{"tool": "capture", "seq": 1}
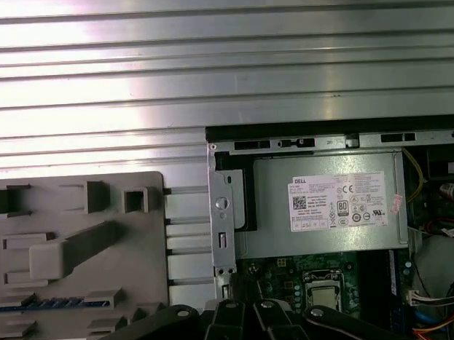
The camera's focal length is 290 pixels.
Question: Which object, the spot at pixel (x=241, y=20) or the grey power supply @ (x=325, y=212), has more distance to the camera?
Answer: spot at pixel (x=241, y=20)

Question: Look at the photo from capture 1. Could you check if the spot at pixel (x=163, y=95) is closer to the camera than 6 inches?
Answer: No

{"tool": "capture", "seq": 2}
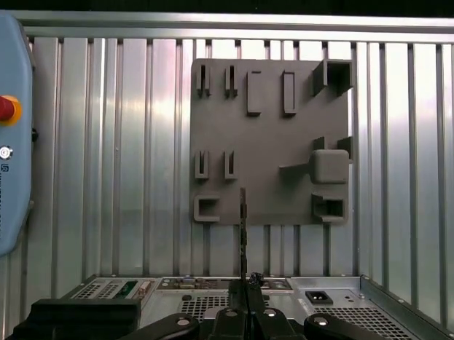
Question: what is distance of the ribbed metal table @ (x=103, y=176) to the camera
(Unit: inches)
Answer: 14.8

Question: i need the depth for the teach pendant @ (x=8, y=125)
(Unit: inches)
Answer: 13.1

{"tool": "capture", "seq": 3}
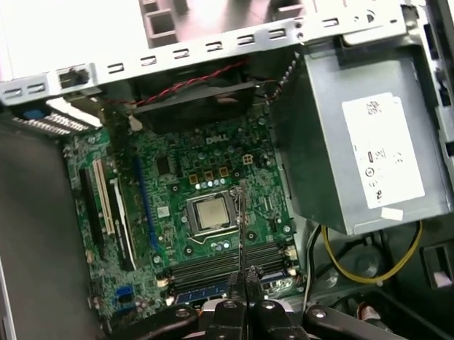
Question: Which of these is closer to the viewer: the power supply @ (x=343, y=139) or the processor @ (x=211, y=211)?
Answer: power supply

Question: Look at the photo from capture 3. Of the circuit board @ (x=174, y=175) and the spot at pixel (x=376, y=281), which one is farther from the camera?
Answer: circuit board @ (x=174, y=175)

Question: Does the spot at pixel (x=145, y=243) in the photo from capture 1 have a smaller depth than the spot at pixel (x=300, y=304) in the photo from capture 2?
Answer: No

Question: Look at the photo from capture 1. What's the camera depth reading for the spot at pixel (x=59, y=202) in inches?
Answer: 14.5

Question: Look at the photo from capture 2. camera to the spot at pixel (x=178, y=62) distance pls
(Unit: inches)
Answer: 15.2

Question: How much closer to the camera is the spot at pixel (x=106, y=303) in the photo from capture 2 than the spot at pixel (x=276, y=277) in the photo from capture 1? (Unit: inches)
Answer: 4.6

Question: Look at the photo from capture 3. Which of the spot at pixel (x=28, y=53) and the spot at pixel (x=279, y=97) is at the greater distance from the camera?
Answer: spot at pixel (x=28, y=53)

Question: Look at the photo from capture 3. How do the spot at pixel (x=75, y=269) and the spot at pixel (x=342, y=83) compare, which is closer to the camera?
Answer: spot at pixel (x=342, y=83)

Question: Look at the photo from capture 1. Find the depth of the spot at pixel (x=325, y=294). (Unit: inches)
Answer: 14.1

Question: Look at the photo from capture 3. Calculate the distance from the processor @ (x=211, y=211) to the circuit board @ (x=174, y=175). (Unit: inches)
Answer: 2.4

